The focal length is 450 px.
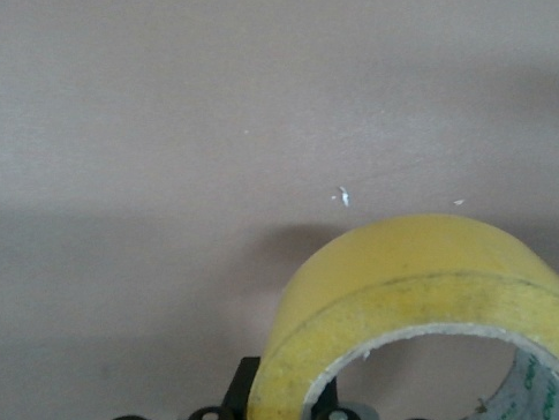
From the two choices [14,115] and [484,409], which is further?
[14,115]

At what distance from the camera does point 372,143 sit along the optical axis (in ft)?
0.74

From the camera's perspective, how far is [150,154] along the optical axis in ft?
0.70

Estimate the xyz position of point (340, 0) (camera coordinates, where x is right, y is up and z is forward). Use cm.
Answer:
(3.0, 10.2, 22.0)

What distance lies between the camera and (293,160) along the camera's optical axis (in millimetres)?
221

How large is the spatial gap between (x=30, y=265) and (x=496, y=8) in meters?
0.26

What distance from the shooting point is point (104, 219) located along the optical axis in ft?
0.70

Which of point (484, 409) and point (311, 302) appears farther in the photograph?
point (484, 409)

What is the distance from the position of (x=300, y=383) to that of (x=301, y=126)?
134 mm

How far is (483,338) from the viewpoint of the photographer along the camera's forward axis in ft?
0.73

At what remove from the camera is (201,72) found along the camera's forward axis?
21.5cm

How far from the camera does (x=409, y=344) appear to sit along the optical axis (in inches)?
8.65

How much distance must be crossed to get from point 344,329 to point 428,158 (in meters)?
0.14

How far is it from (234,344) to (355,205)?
0.09 m

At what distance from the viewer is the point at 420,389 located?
22.1 cm

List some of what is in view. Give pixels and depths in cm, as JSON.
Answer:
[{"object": "tape roll", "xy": [448, 343], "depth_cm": 22.1}]

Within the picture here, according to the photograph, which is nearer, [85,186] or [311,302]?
[311,302]

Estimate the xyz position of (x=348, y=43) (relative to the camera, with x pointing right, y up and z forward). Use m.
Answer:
(0.034, 0.082, 0.221)
